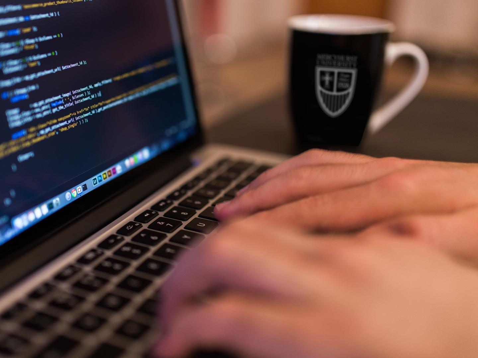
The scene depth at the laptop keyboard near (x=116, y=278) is 30.9 centimeters.
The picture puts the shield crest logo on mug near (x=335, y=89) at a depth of 45.7 centimeters.
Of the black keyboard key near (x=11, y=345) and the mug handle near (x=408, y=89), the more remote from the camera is the mug handle.
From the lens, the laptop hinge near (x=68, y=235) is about 35.0 centimeters away.
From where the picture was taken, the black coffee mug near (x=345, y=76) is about 45.1 centimeters away.
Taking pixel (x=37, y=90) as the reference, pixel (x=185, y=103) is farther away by 12.3 centimeters.
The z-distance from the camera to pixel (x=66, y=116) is 35.7 centimeters.
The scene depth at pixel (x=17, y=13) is 33.3 centimeters.
